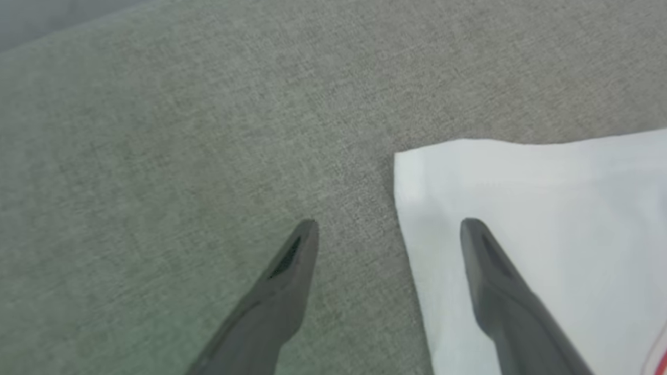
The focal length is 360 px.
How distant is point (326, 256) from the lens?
11.4cm

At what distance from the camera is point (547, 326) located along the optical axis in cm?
6.2

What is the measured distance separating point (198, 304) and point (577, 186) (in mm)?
143

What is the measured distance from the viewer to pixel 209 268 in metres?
0.109

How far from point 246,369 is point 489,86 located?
135 millimetres

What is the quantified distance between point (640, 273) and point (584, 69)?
0.313 feet

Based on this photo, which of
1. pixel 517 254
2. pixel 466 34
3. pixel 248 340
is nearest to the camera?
pixel 248 340

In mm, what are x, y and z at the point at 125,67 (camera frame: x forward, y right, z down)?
(127, -66, -38)

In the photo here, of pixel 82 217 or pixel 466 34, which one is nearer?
pixel 82 217

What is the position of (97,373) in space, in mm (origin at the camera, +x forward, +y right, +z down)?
(98, -63, 50)

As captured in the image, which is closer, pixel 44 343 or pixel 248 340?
pixel 248 340

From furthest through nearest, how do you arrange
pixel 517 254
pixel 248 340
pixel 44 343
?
pixel 517 254, pixel 44 343, pixel 248 340

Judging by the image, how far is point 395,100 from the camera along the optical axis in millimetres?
135

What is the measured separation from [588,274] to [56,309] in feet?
0.562

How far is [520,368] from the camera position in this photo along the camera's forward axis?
0.061 metres

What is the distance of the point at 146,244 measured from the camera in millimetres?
110

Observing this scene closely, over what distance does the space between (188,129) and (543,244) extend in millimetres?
130

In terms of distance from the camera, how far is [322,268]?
113 mm

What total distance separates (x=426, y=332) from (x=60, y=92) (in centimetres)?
13.8

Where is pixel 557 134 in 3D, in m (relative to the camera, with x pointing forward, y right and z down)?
(0.140, 0.095, -0.023)

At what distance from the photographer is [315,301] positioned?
0.109 metres

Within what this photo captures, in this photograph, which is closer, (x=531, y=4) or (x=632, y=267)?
(x=632, y=267)

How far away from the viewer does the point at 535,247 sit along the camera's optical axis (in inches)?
4.78
